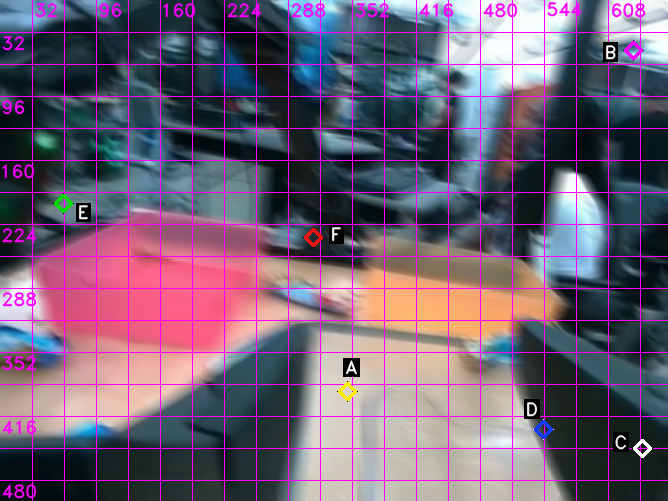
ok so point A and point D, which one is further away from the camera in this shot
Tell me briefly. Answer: Probably point A.
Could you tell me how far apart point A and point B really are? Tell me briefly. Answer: About 486.8 cm.
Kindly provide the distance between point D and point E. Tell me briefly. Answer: 411.8 cm or so.
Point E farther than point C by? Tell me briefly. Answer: Around 354.1 cm deeper.
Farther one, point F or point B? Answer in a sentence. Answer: The more distant is point B.
